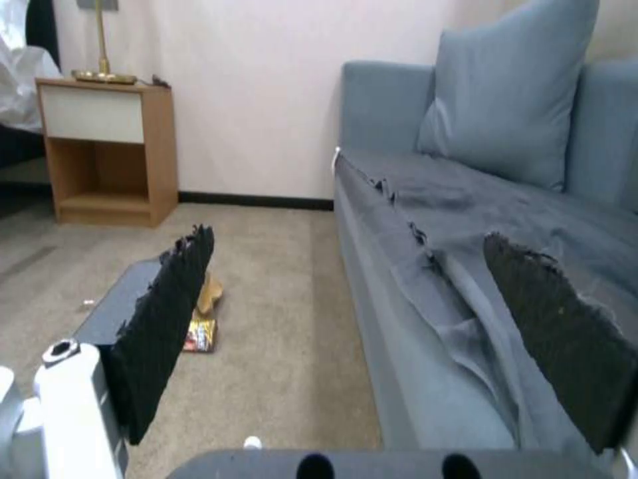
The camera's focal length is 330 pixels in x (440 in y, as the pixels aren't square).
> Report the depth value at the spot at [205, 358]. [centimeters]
80.4 centimeters
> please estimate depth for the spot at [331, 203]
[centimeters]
179.4 centimeters
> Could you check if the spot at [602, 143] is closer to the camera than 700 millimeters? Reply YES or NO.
NO
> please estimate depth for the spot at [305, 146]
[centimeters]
171.2 centimeters
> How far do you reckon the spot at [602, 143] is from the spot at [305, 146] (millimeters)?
1199 millimeters
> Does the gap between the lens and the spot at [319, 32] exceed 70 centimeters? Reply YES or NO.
YES
